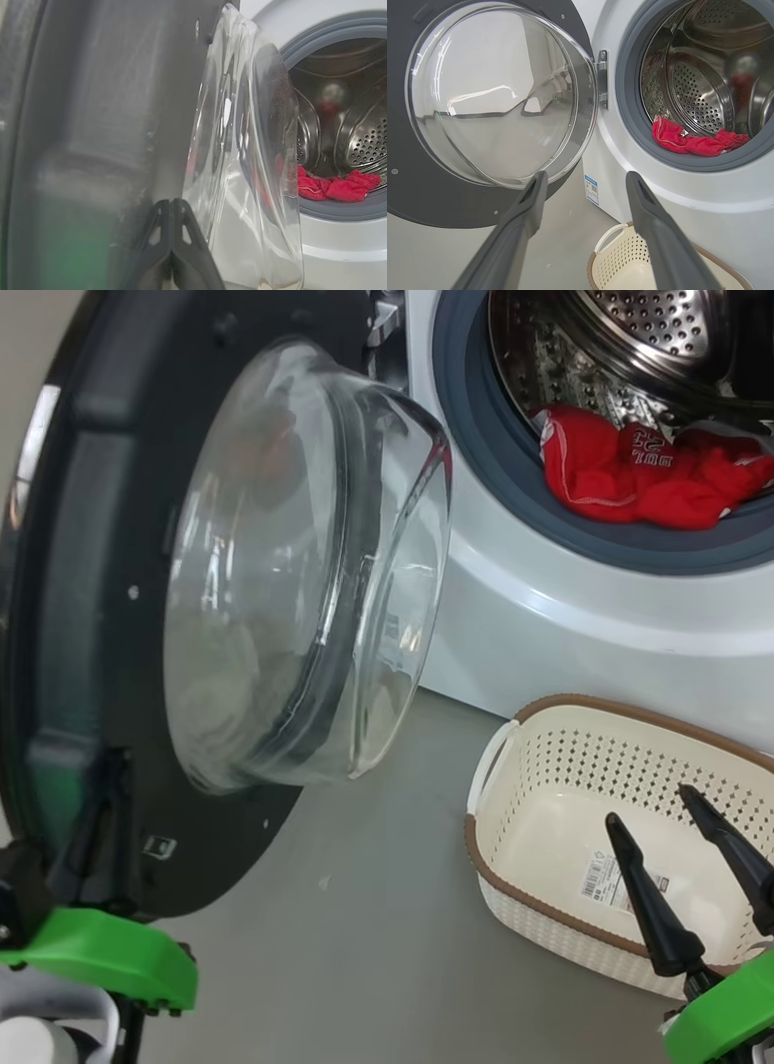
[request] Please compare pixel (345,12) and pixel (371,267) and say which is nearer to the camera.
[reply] pixel (345,12)
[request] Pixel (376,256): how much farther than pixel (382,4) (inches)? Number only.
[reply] 3.7
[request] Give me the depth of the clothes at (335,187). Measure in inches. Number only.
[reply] 21.6
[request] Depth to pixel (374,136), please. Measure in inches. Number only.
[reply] 30.0
